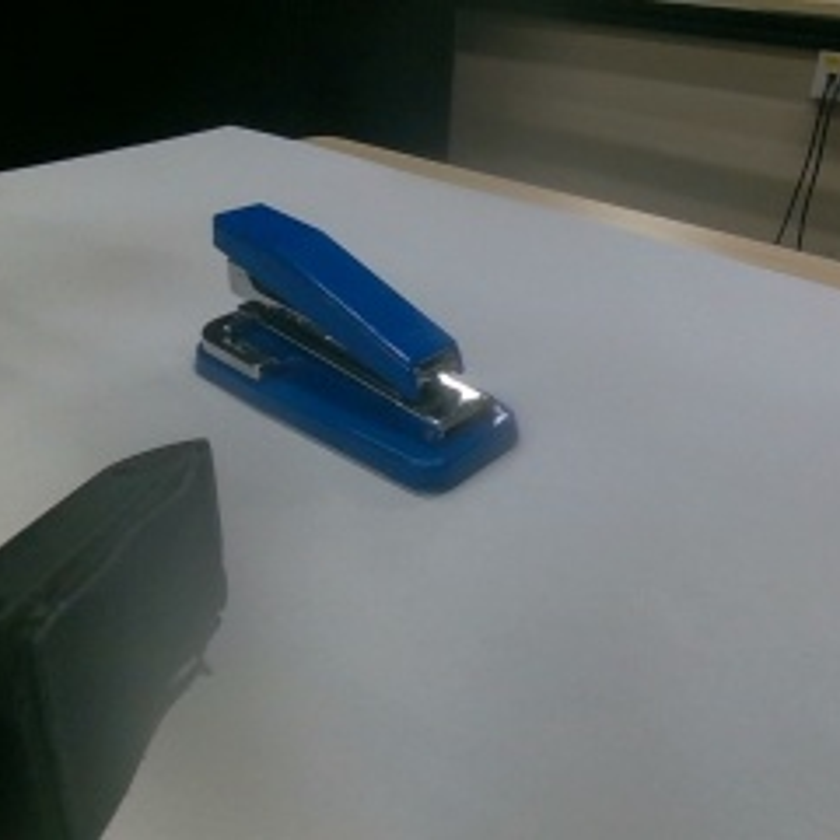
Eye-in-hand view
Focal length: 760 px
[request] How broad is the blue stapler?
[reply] Something like 5.7 cm.
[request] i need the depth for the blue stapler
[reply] About 27.4 cm from the camera.
